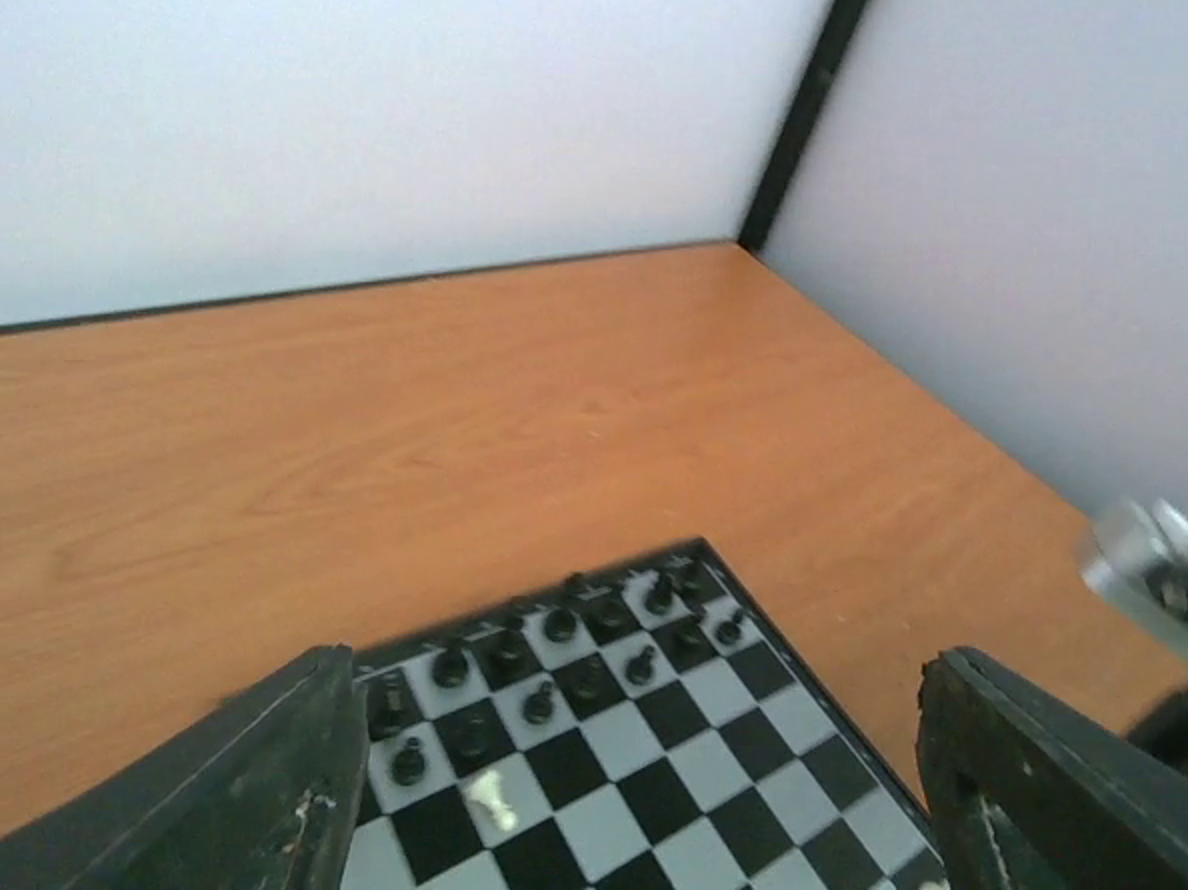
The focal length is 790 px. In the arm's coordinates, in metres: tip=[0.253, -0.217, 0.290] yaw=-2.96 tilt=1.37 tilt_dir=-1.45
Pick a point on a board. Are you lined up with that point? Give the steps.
Board: pixel (717, 775)
Going straight down, the gripper lands: below the image
Gap right in the image ≈ 0.112 m
Gap up in the image ≈ 0.142 m
Image right, in the arm's axes = (cos(yaw), sin(yaw)) = (cos(-2.96), sin(-2.96)) = (-0.984, -0.181)
Image up, in the arm's axes = (-sin(yaw), cos(yaw)) = (0.181, -0.984)
Move = gap right · image right + gap up · image up = 0.112 · (-0.984, -0.181) + 0.142 · (0.181, -0.984) = (-0.085, -0.160) m
Target = tip + move = (0.253, -0.217) + (-0.085, -0.160) = (0.168, -0.377) m
Length of the move = √((-0.085)² + (-0.160)²) = 0.181 m
Lined up (within 0.02 m)? 0.181 ≥ 0.02, so no
